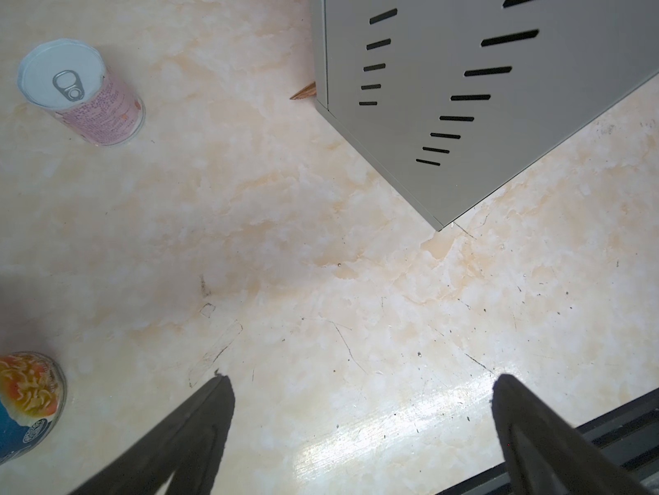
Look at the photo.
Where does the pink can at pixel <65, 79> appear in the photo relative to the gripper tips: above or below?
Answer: above
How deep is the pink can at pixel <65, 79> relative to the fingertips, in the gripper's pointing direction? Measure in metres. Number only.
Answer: 0.240
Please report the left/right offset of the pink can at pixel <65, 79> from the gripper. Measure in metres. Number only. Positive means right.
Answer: -0.279
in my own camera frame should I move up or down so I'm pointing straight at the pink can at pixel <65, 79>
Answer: up
